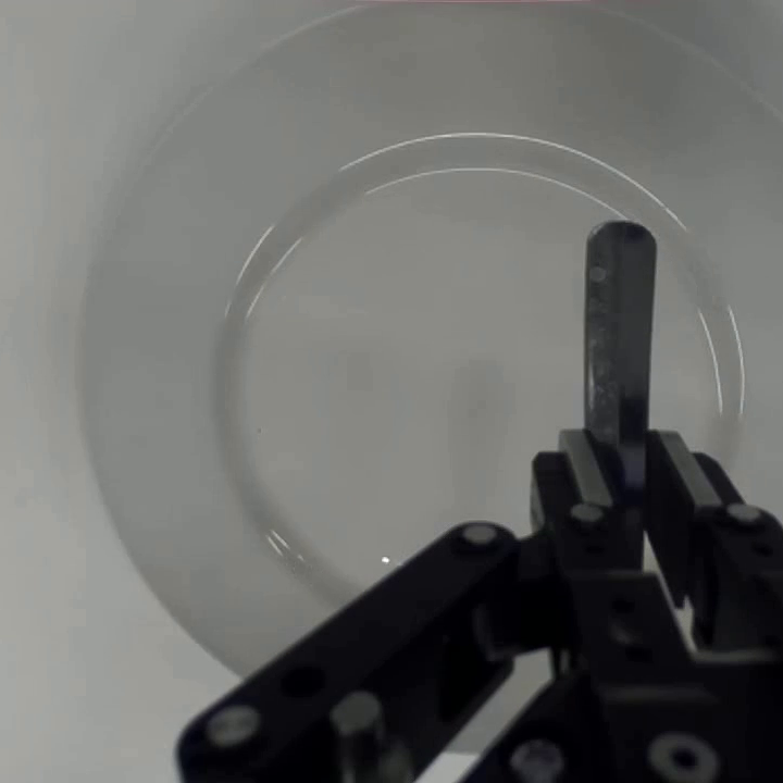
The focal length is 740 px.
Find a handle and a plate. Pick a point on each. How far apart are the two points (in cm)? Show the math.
Handle: pixel (620, 317), depth ≈ 16.4 cm
Plate: pixel (400, 273), depth ≈ 24.6 cm
Offset in the image plane ≈ 6.1 cm
Depth offset = 24.6 - 16.4 = 8.2 cm
Straight-line distance = √(offset in the image plane² + depth offset²) = √(6.1² + 8.2²) = 10.2 cm
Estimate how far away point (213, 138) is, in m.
0.22
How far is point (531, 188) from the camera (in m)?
0.24
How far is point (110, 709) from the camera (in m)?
0.31
